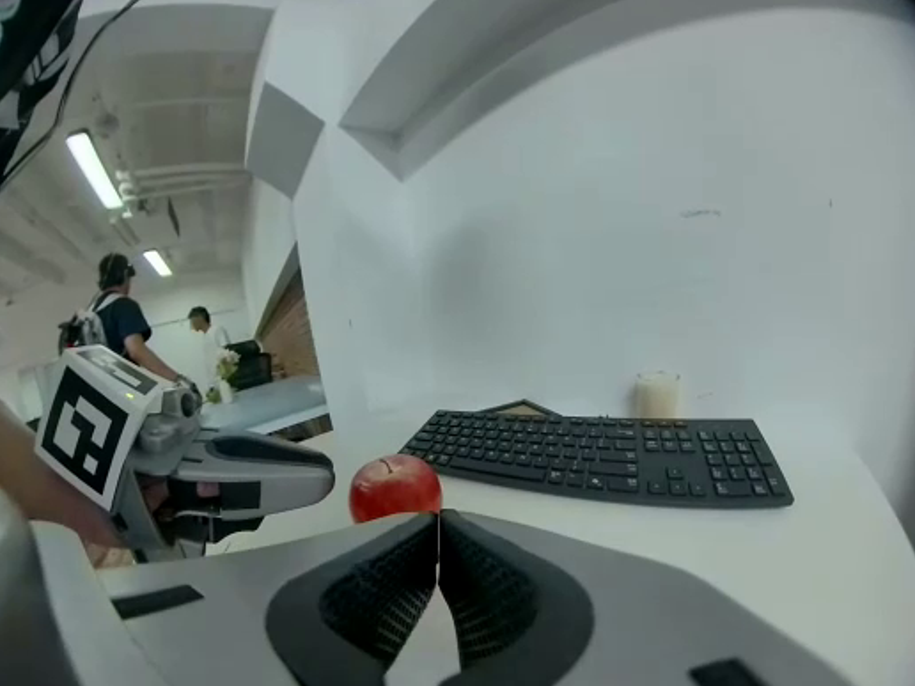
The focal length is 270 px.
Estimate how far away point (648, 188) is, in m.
0.26
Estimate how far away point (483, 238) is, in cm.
48.8
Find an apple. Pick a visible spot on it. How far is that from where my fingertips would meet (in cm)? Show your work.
Where the fingertips would meet: pixel (420, 505), depth: about 10.7 cm
Apple: pixel (392, 486), depth: about 20.0 cm
Forward = object depth - fingertip depth = 20.0 - 10.7 = 9.3 cm
Right of the fingertips: about -2.8 cm
Down from the fingertips: about 3.1 cm
Straight-line distance = sqrt(forward^2 + right^2 + down^2) = sqrt(9.3^2 + (-2.8)^2 + 3.1^2) = 10.2 cm
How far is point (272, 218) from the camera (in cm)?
146.2
